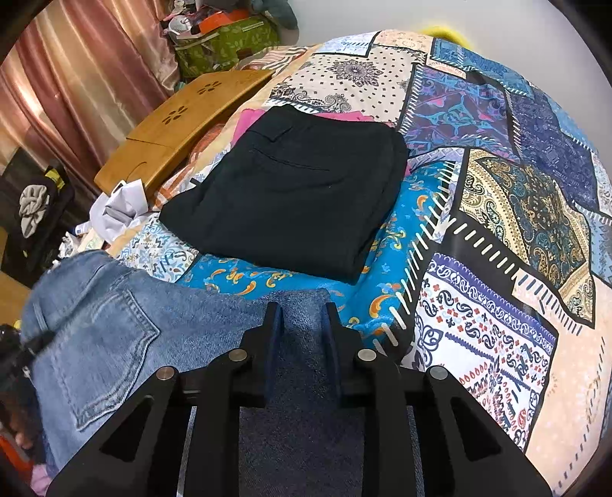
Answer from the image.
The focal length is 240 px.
depth from camera for the blue jeans @ column 114, row 325
Answer: 13.3 cm
Work out how much farther the spot at column 363, row 109 lies from the camera than the bedspread @ column 497, row 306 does.
Answer: 20.8 cm
closer one? the spot at column 178, row 110 / the black pants @ column 298, row 190
Answer: the black pants @ column 298, row 190
